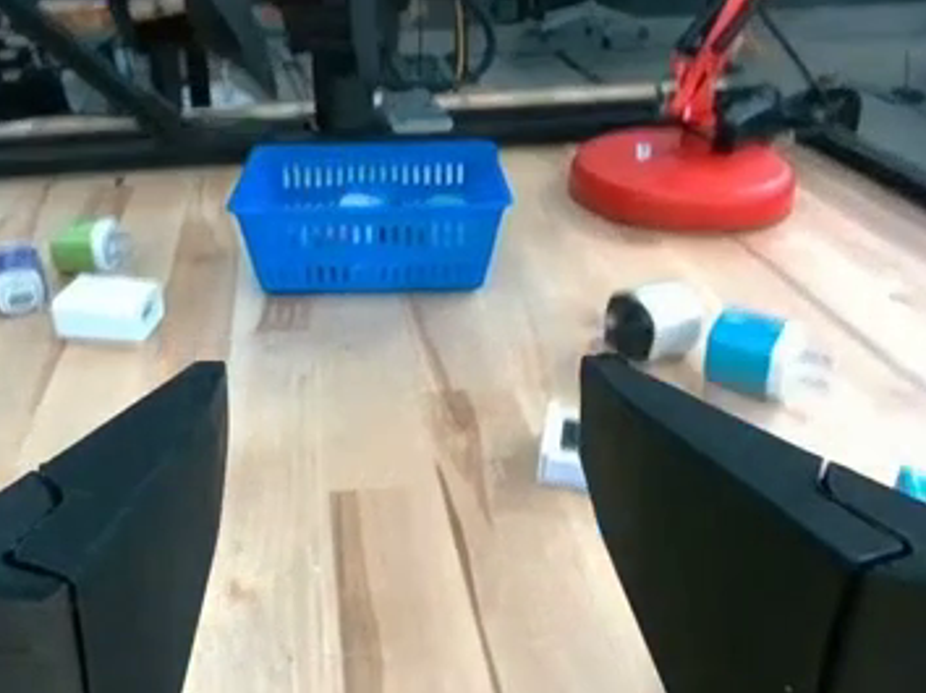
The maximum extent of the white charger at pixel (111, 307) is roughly 5.7 cm.
